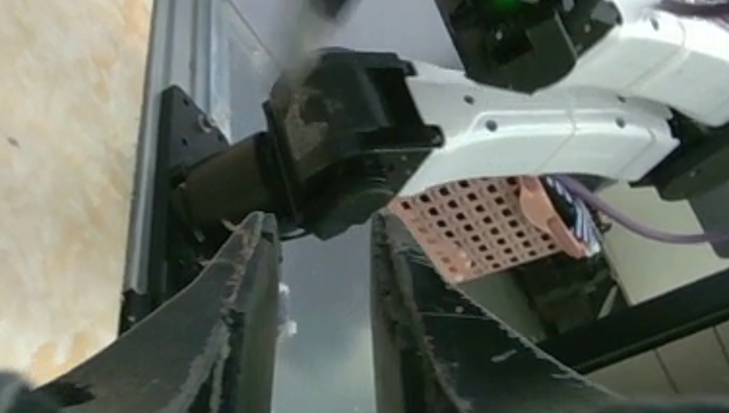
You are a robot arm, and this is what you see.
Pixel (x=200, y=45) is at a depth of 25.3 in.
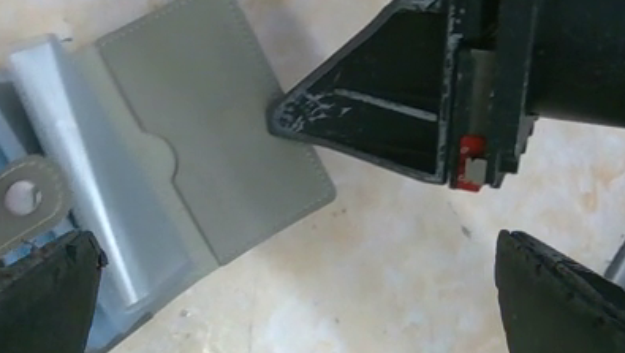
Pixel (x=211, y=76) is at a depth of 11.7 in.
